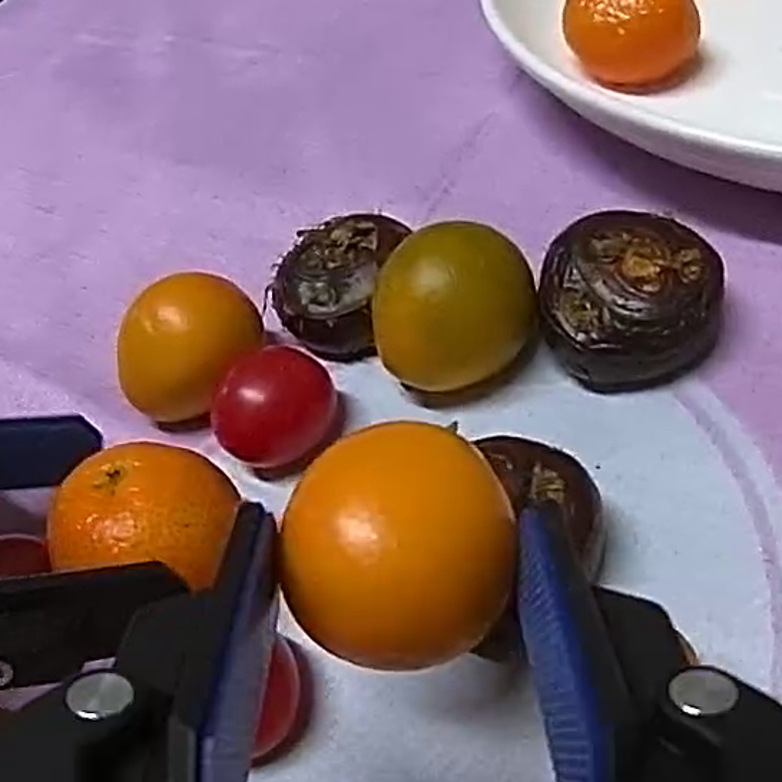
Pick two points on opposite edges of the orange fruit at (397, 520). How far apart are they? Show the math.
Real size ≈ 3.5 cm
Opposite edges: (397, 421), (397, 669)
Size in the image = 669 - 421 = 248 px
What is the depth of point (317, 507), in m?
0.118
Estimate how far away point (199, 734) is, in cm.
7.5
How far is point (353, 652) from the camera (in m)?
0.115
